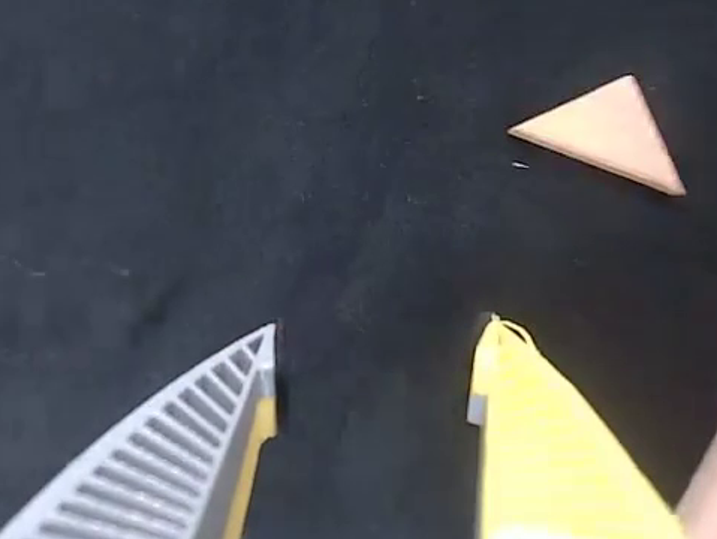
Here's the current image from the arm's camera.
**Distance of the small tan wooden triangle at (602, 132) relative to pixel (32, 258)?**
It comes to 6.1 in.

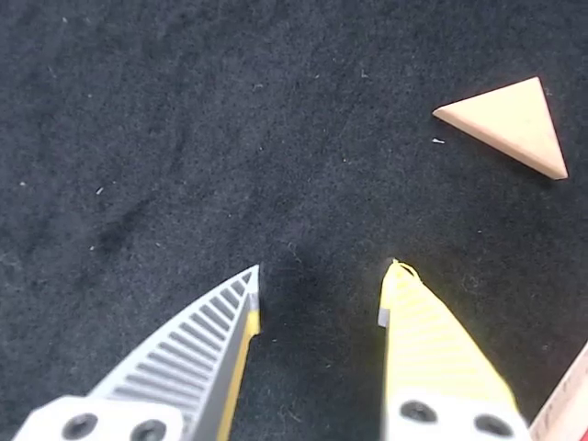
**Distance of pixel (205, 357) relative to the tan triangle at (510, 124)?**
It comes to 4.7 in.

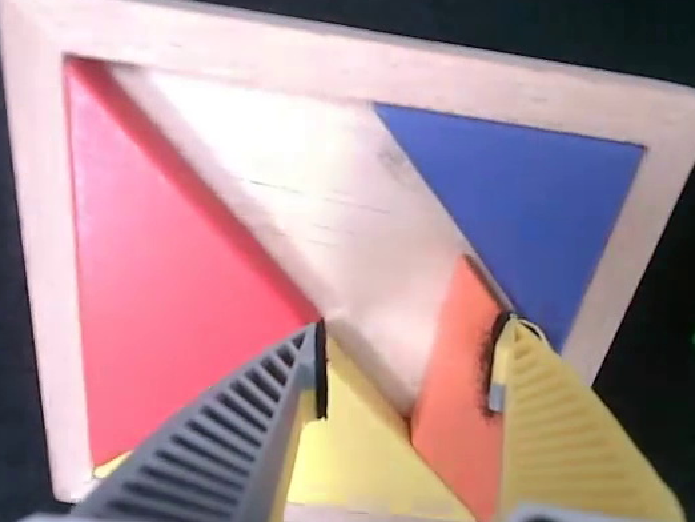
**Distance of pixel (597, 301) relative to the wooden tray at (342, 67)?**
It comes to 2.7 in.

